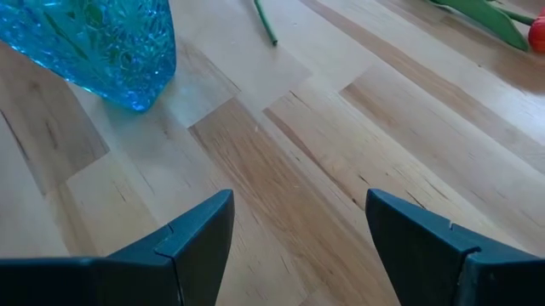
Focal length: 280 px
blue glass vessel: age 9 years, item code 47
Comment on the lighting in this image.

The lighting is bright, with a pale glare on the wood toward the upper right.

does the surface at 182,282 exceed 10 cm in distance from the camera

No

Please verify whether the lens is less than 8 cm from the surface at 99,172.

No

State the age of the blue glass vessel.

9 years

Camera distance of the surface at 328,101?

18.1 cm

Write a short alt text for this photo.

A robot gripper's dark jaws over a wooden surface, with a textured blue glass vessel, a green stem and part of a red flower near the top.

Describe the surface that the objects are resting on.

It is a light wood-plank surface with visible grain and some darker brown streaks.

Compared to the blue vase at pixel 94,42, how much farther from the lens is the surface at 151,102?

5.8 cm

